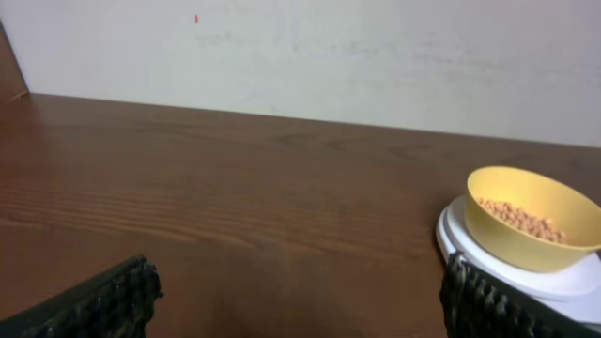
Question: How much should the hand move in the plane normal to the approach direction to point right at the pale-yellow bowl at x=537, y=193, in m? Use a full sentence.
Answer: The in-plane displacement from the gripper axis to the pale-yellow bowl at x=537, y=193 amounts to 0.25 metres to the right and 0.09 metres down.

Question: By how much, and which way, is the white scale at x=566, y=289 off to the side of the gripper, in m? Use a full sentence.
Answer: I need to move sideways to line up with the white scale at x=566, y=289, and the move is 0.23 metres to the right.

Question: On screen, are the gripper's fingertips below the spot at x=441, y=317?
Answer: No.

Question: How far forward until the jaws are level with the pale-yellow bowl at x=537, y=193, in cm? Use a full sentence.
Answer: Along the gripper's pointing direction, the pale-yellow bowl at x=537, y=193 lies ahead of the fingertips by 21 centimetres.

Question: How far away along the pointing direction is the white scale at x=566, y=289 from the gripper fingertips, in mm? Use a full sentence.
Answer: Looking down the gripper's axis, the fingertips are behind the white scale at x=566, y=289 by 120 millimetres.

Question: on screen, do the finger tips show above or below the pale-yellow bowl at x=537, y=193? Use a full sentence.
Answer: The finger tips appear below the pale-yellow bowl at x=537, y=193 in the picture.

